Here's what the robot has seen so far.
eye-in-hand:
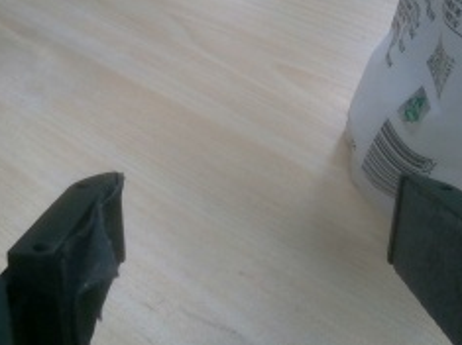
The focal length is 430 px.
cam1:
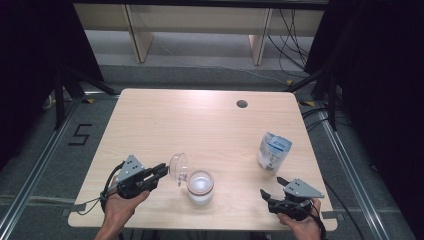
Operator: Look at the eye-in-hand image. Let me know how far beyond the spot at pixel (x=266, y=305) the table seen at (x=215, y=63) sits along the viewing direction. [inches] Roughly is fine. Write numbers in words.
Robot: Four inches.
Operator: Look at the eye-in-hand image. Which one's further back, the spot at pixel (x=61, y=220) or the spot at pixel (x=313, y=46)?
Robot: The spot at pixel (x=313, y=46).
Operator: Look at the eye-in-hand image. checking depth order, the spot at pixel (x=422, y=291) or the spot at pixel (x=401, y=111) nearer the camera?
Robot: The spot at pixel (x=422, y=291).
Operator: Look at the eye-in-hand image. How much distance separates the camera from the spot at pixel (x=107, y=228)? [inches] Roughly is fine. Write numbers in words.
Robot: Three inches.
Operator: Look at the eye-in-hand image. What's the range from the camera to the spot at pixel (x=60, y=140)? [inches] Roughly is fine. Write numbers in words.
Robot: Eight inches.
